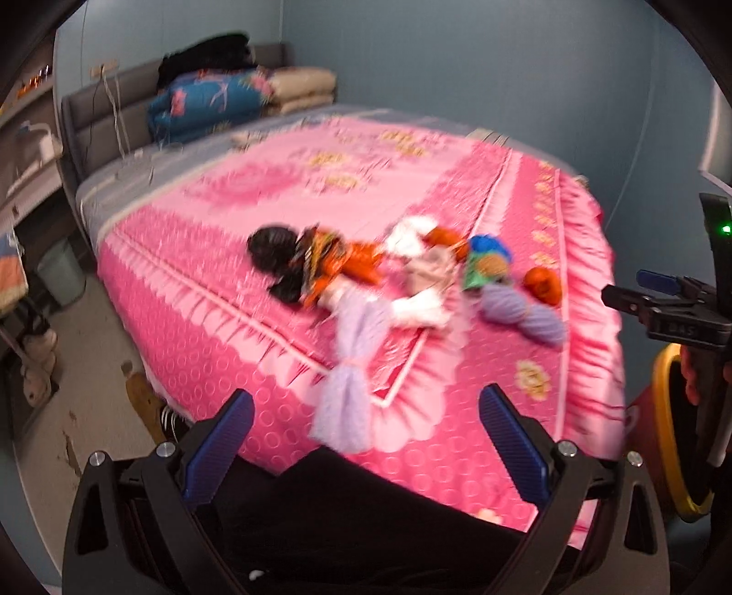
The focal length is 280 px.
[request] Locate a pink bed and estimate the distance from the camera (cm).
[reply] (x=284, y=192), 54.8 centimeters
